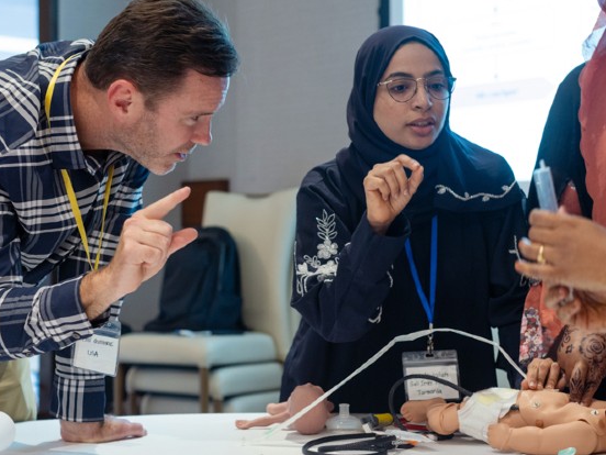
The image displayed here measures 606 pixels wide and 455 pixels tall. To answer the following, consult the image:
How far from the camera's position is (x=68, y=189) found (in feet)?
5.88

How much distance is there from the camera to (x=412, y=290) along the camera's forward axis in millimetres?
2073

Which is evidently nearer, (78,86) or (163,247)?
(163,247)

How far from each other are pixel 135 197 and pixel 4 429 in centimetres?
61

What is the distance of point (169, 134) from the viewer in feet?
6.12

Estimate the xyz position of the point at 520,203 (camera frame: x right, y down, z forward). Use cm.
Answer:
(47, -5, 218)

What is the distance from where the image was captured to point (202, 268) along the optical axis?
4570 mm

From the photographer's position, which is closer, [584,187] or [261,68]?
[584,187]

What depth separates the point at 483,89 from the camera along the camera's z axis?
396 cm

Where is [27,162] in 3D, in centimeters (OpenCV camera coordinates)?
(-47, -11, 172)

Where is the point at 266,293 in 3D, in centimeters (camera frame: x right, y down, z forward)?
(-17, 31, 466)

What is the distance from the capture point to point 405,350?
205cm

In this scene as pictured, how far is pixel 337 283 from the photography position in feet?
6.14

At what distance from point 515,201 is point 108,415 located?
959 millimetres

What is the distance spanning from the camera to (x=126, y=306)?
5.56m

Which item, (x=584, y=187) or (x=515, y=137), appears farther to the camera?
(x=515, y=137)

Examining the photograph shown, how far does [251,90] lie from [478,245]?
10.7ft

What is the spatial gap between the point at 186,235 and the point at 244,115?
3.78m

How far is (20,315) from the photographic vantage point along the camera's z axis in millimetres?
1590

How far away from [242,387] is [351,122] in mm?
2360

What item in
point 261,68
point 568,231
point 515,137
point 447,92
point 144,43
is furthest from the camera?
point 261,68

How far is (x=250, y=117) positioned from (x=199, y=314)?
1214 millimetres

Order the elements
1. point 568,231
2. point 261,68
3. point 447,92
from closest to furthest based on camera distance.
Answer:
point 568,231, point 447,92, point 261,68
